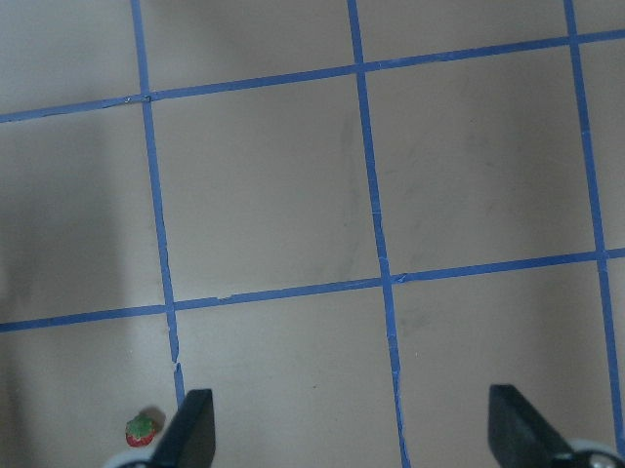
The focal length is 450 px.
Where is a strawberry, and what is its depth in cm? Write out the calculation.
Pixel: (142, 429)
Edge pixels: (130, 421), (150, 441)
Size in pixels = sqrt((150 - 130)^2 + (441 - 421)^2) = 28 px
Real size ≈ 3.1 cm
Distance from the camera = focal length * real size / size in pixels = 450 * 3.1 / 28 = 49.8 cm
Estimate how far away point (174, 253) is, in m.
0.51
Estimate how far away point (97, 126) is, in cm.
51.0
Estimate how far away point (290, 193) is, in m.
0.50
